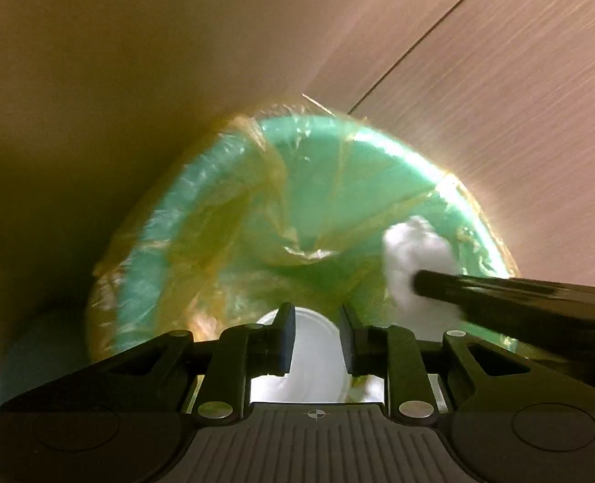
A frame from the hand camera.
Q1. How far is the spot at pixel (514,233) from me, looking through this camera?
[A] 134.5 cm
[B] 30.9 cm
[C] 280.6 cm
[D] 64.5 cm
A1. [B]

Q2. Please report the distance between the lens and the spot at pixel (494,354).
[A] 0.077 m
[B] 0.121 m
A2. [A]

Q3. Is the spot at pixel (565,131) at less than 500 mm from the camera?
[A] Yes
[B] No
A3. [A]

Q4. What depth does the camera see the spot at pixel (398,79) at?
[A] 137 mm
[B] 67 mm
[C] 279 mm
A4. [C]

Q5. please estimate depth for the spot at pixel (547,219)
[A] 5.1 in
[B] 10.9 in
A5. [B]

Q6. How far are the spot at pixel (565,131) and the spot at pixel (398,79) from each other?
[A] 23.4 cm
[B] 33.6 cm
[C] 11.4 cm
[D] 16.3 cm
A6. [D]

